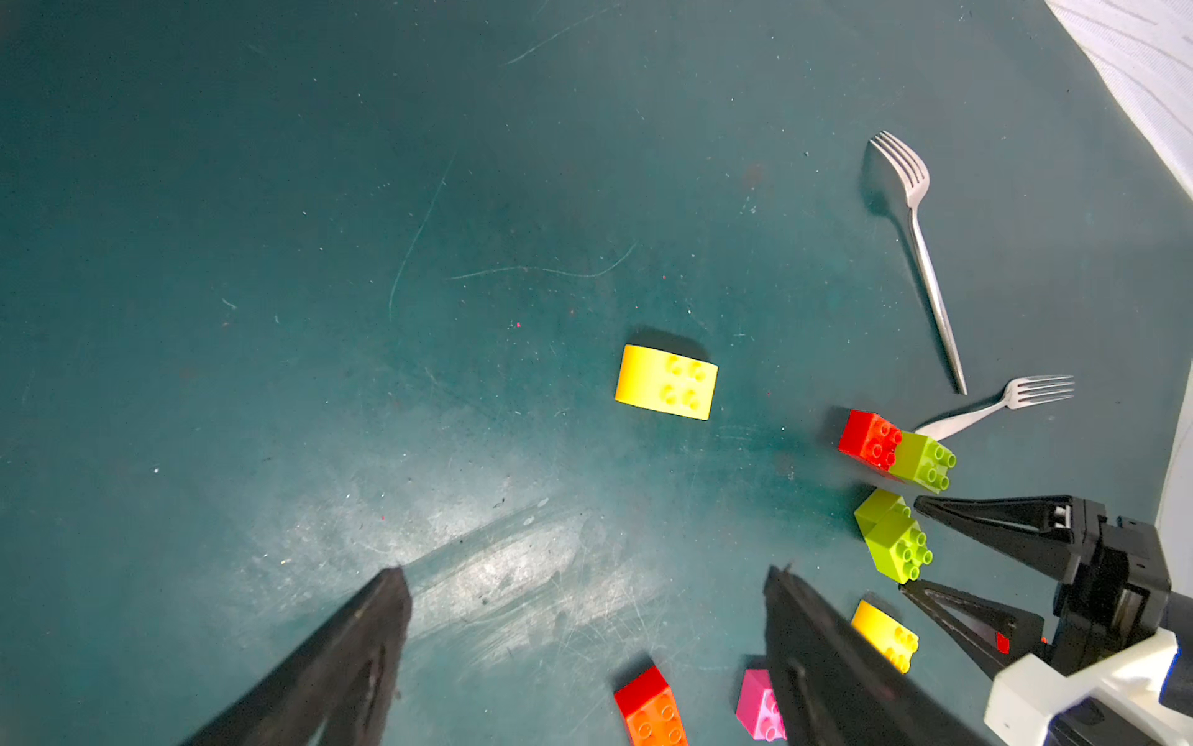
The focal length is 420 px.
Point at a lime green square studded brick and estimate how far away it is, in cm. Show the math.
Position in the image: (926, 462)
Edges: (915, 483), (933, 439)
Size in the image = √((933 - 915)² + (483 - 439)²) = 48 px
True size ≈ 3.1 cm
Distance = focal length × true size / size in the image = 420 × 3.1 / 48 = 27.1 cm
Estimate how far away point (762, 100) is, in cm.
27.6
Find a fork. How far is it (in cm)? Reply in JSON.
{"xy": [909, 164], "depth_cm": 30.8}
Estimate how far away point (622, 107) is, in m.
0.241
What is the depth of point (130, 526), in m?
0.174
